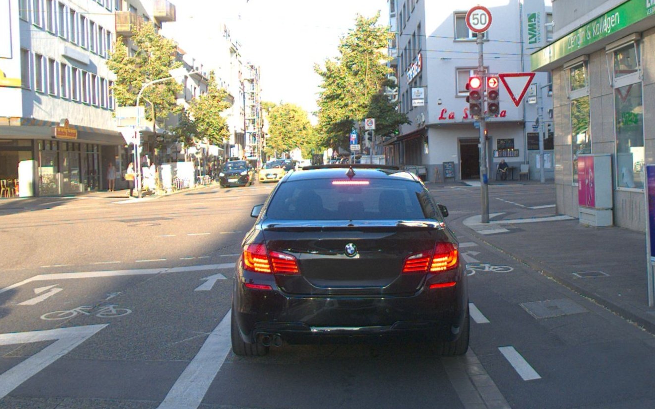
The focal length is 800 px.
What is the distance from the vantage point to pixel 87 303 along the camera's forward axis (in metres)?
9.31

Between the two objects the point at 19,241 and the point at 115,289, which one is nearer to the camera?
the point at 115,289

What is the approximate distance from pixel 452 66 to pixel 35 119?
22714 mm

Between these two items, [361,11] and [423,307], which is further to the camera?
[361,11]

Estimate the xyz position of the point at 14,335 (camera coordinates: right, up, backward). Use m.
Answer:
(-2.83, -1.13, -7.52)

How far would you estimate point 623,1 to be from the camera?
14.1 m

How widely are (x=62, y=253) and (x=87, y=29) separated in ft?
118

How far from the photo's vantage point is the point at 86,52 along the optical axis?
155 ft

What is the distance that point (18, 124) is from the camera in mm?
36967

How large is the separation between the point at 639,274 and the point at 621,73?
9.41m

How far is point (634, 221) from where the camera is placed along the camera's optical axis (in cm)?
1400

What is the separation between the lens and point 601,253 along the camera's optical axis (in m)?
11.2

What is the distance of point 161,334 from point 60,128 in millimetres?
31797

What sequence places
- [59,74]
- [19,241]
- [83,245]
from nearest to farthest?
[83,245], [19,241], [59,74]

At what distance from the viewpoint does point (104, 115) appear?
165ft

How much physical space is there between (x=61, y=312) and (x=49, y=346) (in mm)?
1659

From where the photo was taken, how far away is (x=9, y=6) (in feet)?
119

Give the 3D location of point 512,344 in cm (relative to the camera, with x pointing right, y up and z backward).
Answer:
(155, -112, -672)

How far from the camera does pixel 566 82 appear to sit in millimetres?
17390

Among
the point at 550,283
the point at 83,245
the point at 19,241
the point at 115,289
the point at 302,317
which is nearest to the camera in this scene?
the point at 302,317

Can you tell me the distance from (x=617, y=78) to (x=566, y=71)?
113cm

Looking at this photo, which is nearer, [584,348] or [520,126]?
[584,348]

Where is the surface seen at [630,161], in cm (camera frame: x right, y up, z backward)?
(569, 76, -1477)
